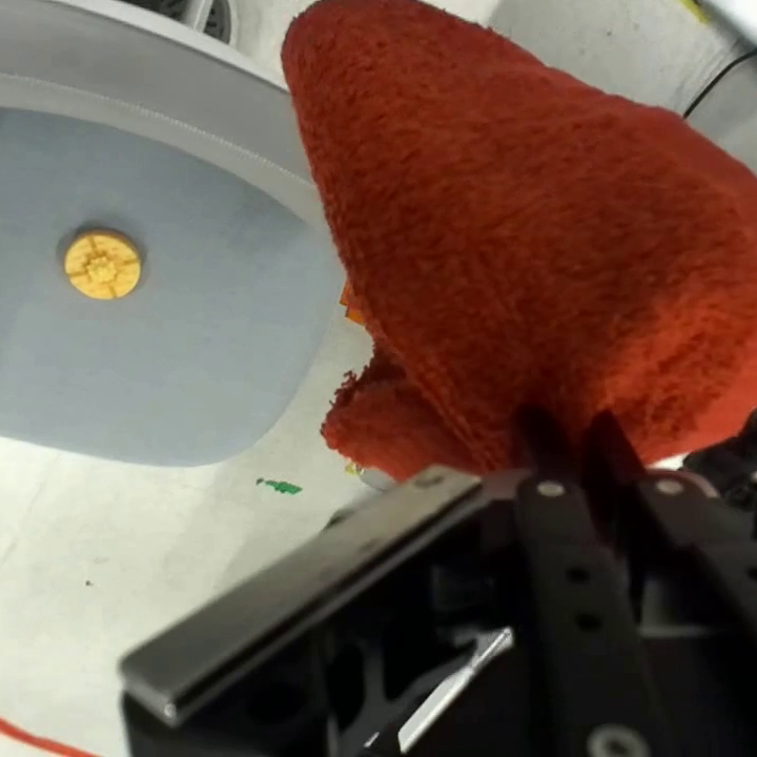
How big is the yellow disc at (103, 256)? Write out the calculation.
Actual size ≈ 7.1 cm
Edge pixels: (103, 230), (103, 299)
Size in the image = 299 - 230 = 69 px
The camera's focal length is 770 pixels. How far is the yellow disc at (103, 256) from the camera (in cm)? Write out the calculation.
Distance = focal length * actual size / size in the image = 770 * 7.1 / 69 = 79.2 cm
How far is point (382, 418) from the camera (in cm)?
18.6
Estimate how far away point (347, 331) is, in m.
1.401
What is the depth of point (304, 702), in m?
0.084
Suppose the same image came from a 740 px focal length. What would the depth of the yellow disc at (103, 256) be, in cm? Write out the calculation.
Distance = focal length * actual size / size in the image = 740 * 7.1 / 69 = 76.1 cm
